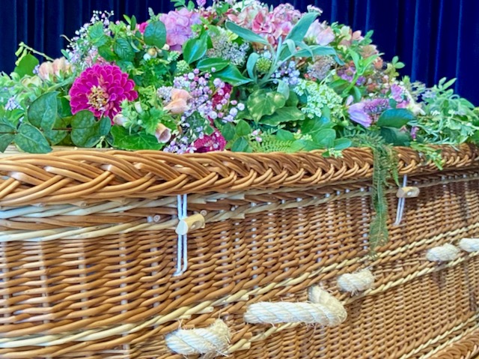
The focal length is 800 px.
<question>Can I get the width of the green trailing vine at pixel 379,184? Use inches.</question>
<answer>1.5 in</answer>
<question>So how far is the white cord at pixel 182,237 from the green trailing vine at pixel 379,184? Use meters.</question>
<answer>0.385 m</answer>
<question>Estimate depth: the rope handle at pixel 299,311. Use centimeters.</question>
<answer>107.0 cm</answer>
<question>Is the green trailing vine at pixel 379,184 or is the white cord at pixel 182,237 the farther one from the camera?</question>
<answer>the green trailing vine</answer>
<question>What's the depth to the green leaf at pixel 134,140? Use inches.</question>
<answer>42.6 in</answer>
